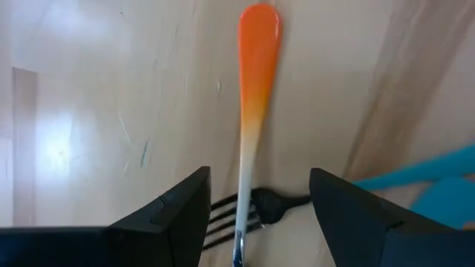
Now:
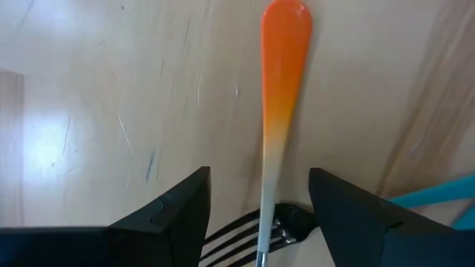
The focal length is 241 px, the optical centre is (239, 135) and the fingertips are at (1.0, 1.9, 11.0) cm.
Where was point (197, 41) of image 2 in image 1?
[185, 41]
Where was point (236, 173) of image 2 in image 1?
[220, 161]
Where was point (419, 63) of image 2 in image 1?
[376, 61]
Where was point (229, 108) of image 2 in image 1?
[212, 101]
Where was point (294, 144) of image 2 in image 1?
[268, 135]
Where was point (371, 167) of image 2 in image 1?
[337, 155]
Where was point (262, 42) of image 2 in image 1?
[239, 42]
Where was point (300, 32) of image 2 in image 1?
[272, 34]
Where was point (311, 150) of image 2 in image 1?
[284, 141]
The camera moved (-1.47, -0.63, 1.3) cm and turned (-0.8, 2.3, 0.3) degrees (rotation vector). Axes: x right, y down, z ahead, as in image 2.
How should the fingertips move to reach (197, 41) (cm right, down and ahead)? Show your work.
Match in image 1: (185, 41)
Lens distortion: small
With the camera's turn undone = (185, 41) rotated by (0.8, -2.3, -0.3) degrees = (174, 36)
Shift in x = 174 − 197 = -23 px
Pixels from centre = 174 − 239 = -65 px
Depth = (focal length × move right − pixels from centre × move ahead) ÷ shift = (241 × (-1.47) − (-65) × 1.3) ÷ (-23) = (-354.27 − (-84.5)) ÷ (-23) = -269.77 ÷ (-23) = 11.7 cm
Right of the camera = (x − centre x) × depth ÷ focal length = (197 − 239) × 11.7 ÷ 241 = -2.0 cm
Down from the camera = (y − centre y) × depth ÷ focal length = (41 − 135) × 11.7 ÷ 241 = -4.6 cm
Offset = (right, down, depth) − fingertips = (-2.0, -4.6, 11.7) − (1.0, 1.9, 11.0) = (-3.0, -6.5, 0.7) cm
Between the fingers? no
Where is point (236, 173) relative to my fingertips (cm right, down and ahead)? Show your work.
Match in image 1: (220, 161)
Lens distortion: small
With the camera's turn undone = (220, 161) rotated by (0.8, -2.3, -0.3) degrees = (210, 158)
Shift in x = 210 − 236 = -26 px
Pixels from centre = 210 − 239 = -29 px
Depth = (focal length × move right − pixels from centre × move ahead) ÷ shift = (241 × (-1.47) − (-29) × 1.3) ÷ (-26) = (-354.27 − (-37.7)) ÷ (-26) = -316.57 ÷ (-26) = 12.2 cm
Right of the camera = (x − centre x) × depth ÷ focal length = (236 − 239) × 12.2 ÷ 241 = -0.2 cm
Down from the camera = (y − centre y) × depth ÷ focal length = (173 − 135) × 12.2 ÷ 241 = 1.9 cm
Offset = (right, down, depth) − fingertips = (-0.2, 1.9, 12.2) − (1.0, 1.9, 11.0) = (-1.2, 0.0, 1.2) cm
Between the fingers? maybe
